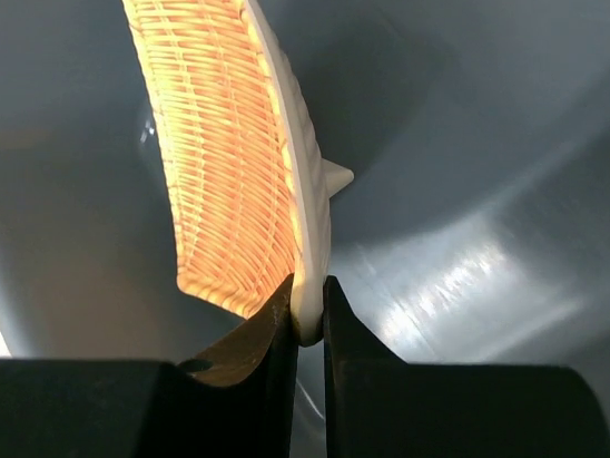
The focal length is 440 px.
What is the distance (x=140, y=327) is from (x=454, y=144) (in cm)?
23.2

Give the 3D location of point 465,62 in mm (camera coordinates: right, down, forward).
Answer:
(84, -86, 222)

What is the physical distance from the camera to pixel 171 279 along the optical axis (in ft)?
1.097

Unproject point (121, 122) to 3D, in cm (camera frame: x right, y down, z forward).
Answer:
(-14.8, -8.7, 36.1)

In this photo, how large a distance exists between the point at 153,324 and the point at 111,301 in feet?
0.102

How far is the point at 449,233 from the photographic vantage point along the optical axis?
24.0cm

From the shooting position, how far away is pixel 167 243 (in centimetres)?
35.0

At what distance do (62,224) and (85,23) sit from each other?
0.442 ft

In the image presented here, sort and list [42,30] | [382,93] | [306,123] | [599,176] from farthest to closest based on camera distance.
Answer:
1. [42,30]
2. [382,93]
3. [599,176]
4. [306,123]

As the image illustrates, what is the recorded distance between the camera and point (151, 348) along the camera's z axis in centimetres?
29.6

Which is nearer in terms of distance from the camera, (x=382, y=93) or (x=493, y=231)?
(x=493, y=231)

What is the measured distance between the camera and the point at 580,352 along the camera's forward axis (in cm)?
21.0

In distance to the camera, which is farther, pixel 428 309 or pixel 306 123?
pixel 428 309

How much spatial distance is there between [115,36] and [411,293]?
26.3cm

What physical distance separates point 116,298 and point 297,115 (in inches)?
9.28

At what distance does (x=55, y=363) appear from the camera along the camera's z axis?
0.113 feet

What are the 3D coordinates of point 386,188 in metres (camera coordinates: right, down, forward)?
(0.049, -0.024, 0.260)

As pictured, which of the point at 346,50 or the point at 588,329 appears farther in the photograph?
the point at 346,50

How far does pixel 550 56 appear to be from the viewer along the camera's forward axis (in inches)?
7.80

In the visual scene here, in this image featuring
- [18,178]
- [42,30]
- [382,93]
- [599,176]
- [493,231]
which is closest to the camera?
[599,176]

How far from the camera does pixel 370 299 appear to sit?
278 mm

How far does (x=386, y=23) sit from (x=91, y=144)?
0.808 feet

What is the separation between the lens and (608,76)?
18.6 centimetres
